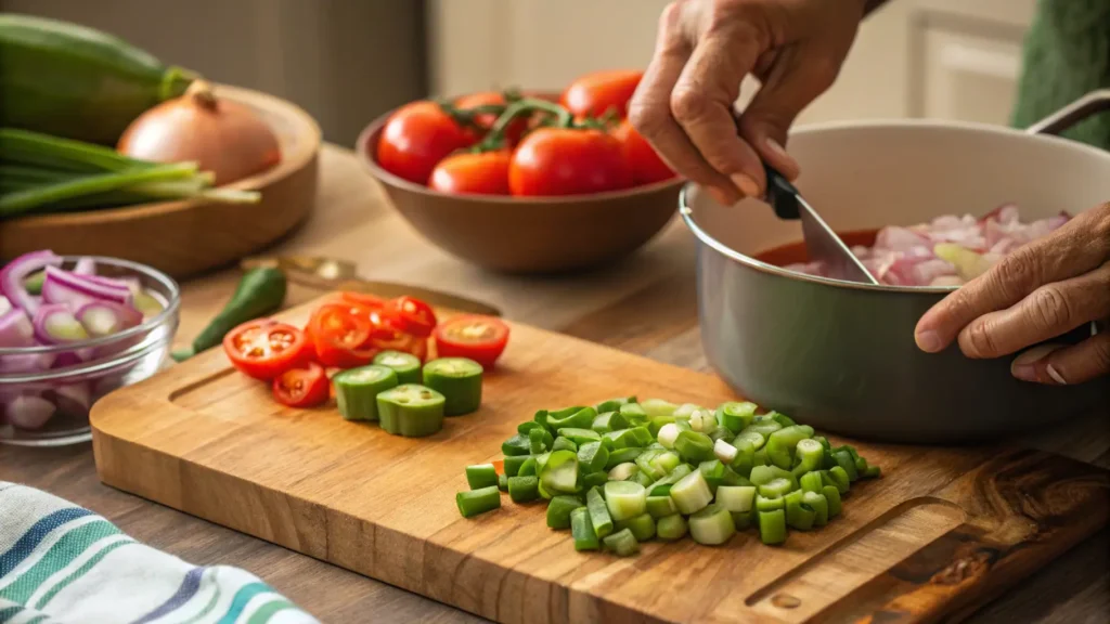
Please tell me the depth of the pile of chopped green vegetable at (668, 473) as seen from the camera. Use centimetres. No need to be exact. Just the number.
101
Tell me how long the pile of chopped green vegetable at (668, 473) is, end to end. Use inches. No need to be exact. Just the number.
8
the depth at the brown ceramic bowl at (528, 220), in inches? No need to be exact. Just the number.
50
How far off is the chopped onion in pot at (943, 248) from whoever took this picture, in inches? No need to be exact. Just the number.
44
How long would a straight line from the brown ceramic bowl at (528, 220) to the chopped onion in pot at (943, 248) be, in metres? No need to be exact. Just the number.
0.28
